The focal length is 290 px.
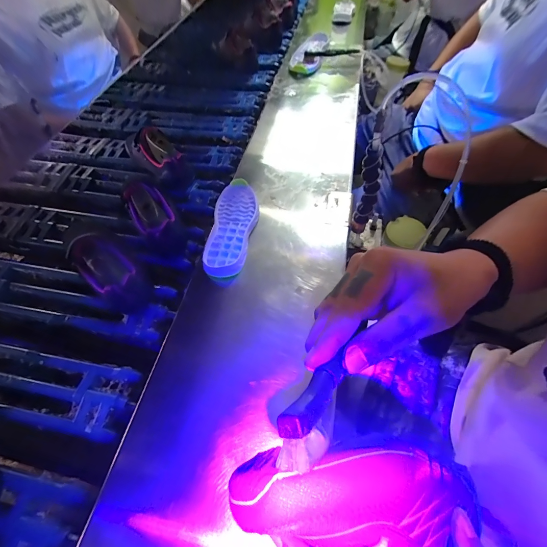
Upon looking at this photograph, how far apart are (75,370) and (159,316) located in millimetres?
136

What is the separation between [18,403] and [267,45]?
127.5 centimetres

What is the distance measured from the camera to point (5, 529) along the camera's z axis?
326mm

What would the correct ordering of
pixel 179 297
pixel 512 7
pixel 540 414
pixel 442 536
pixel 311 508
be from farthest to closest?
1. pixel 512 7
2. pixel 179 297
3. pixel 540 414
4. pixel 442 536
5. pixel 311 508

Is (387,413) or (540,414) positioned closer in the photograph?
(540,414)

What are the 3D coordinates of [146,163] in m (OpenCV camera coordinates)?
(-0.277, -0.240, 0.636)

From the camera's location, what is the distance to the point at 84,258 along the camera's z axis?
424 millimetres

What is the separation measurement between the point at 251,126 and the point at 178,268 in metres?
0.473

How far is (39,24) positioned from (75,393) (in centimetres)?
89.2

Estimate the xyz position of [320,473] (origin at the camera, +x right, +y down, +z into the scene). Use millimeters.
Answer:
(23, 96, 139)

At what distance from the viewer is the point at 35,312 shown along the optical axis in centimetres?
48.8

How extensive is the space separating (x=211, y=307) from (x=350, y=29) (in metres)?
1.249

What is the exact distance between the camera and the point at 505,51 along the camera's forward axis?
56.5 cm

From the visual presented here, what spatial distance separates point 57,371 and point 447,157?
0.762 metres

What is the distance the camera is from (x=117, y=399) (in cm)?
40.2

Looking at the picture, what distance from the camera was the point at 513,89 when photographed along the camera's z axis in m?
0.557

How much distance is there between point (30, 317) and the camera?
0.487 meters

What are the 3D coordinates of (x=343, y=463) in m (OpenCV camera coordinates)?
(0.035, 0.094, 0.145)

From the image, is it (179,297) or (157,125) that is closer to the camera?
(179,297)

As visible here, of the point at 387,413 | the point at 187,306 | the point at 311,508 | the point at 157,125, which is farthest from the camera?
the point at 157,125

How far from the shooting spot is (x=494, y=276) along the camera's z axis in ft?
0.757

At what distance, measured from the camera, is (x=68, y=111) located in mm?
863

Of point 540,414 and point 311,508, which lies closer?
point 311,508
